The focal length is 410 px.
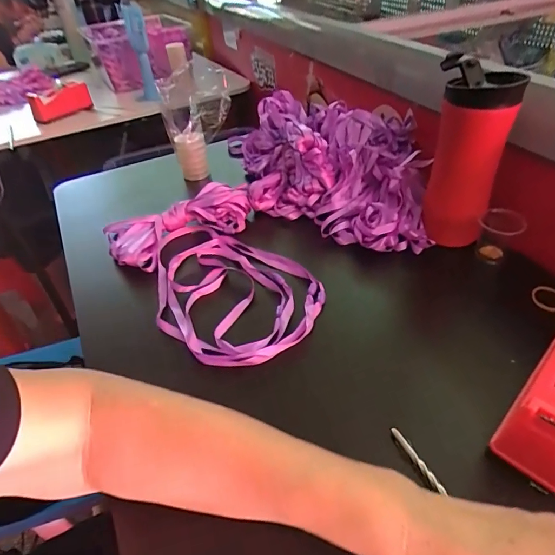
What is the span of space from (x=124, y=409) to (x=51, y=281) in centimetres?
138.6

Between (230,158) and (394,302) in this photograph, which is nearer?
(394,302)

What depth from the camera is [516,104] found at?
0.410 metres

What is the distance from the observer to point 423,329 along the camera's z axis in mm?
571

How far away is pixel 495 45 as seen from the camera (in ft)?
3.931

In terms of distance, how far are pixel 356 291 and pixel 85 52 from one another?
1.628m

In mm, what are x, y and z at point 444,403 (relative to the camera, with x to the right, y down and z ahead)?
(238, 179, 583)

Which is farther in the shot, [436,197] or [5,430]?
[436,197]

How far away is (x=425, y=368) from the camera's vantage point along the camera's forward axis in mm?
584

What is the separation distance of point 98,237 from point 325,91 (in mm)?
573

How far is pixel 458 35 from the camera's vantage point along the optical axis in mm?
1213

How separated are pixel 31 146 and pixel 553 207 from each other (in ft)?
4.254

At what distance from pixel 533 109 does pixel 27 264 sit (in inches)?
58.40

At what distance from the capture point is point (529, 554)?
196 millimetres

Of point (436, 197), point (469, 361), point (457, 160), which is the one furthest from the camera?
point (469, 361)

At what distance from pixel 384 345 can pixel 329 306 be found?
3.98 inches

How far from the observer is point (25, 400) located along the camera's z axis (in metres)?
0.238

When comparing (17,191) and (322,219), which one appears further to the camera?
(17,191)

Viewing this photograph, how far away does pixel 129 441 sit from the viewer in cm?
26.3

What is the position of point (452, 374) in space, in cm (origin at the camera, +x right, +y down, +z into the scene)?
(24.5, 13.6, 57.3)

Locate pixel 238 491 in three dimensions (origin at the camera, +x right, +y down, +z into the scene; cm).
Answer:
(-2.3, 12.7, 24.3)

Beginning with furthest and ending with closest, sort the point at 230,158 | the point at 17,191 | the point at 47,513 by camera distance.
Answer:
the point at 17,191, the point at 230,158, the point at 47,513

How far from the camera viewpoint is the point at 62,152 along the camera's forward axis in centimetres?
120.8
